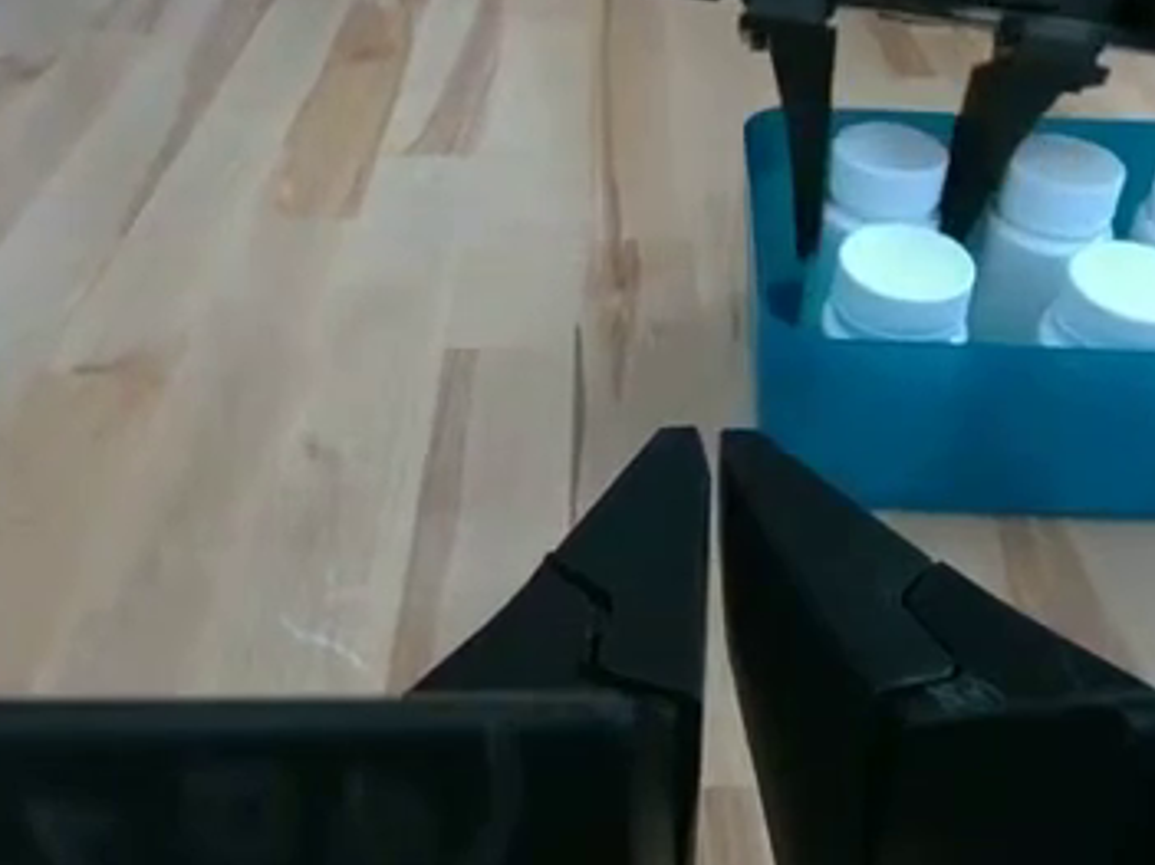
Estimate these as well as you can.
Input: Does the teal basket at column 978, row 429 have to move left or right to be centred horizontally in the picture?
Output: Left.
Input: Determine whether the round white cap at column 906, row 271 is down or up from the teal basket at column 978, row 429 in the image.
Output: Up.
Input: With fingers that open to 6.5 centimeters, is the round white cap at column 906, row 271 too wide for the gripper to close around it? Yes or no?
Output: No.
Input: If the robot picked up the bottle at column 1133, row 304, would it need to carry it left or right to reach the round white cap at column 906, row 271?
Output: Left.
